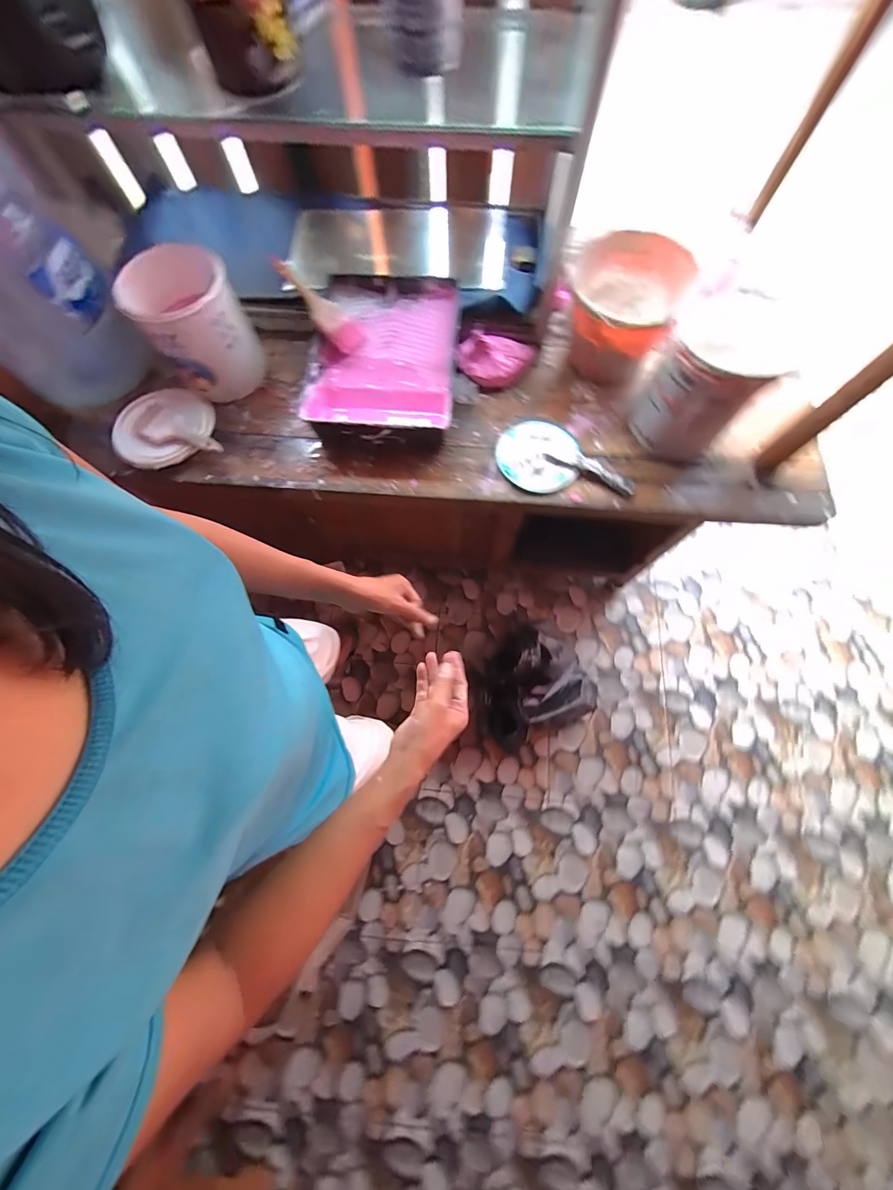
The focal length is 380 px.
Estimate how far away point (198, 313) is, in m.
0.660
